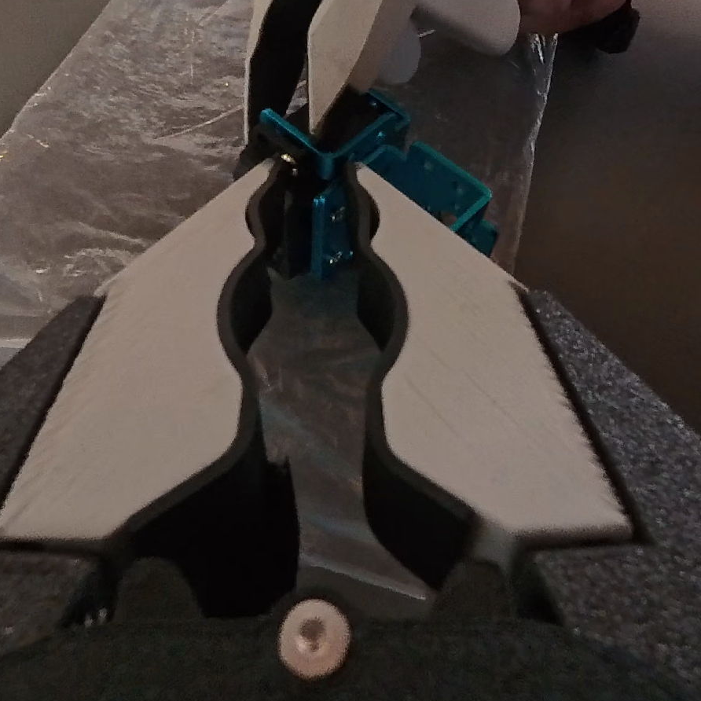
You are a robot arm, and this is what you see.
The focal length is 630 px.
Find the depth of the small blue metal bracket assembly seen at (x=324, y=213). I need it in centimetres. Answer in JSON.
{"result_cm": 15.2}
Is pixel (x=280, y=511) farther from the camera than pixel (x=686, y=253), or is it the other way around? Answer in JSON.
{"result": "pixel (x=686, y=253)"}
Say the depth of pixel (x=185, y=178). I need it in centimetres. Answer in JSON.
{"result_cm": 20.3}
